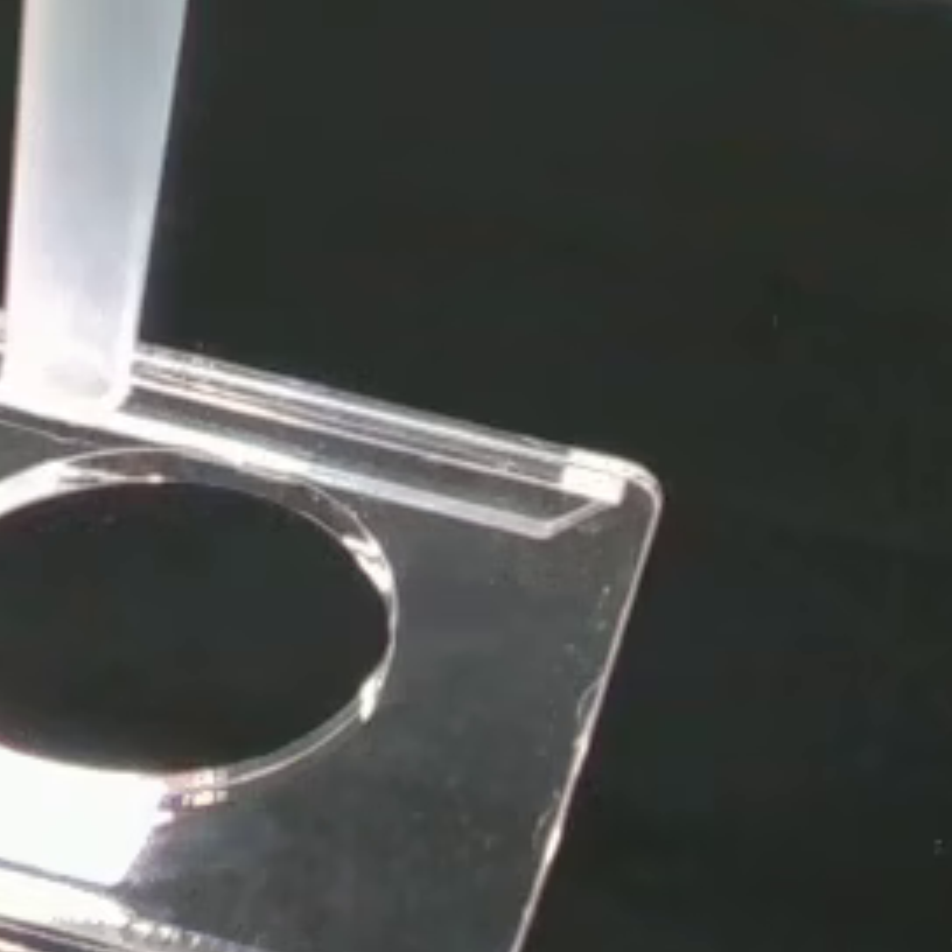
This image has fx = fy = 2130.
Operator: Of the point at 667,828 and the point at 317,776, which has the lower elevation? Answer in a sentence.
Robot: The point at 667,828 is lower.
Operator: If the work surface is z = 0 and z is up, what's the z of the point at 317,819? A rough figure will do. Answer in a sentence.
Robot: It's 19 centimeters up.
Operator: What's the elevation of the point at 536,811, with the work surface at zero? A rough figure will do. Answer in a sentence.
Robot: Its height is 19 centimeters.
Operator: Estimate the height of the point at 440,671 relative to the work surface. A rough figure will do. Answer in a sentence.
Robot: Its height is 19 centimeters.
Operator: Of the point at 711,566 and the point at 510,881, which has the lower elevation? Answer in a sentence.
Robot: It's the point at 711,566.
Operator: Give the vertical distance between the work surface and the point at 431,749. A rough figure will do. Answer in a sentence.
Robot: It's 19 centimeters up.
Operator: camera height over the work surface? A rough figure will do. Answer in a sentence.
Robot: The camera is at 33 centimeters.
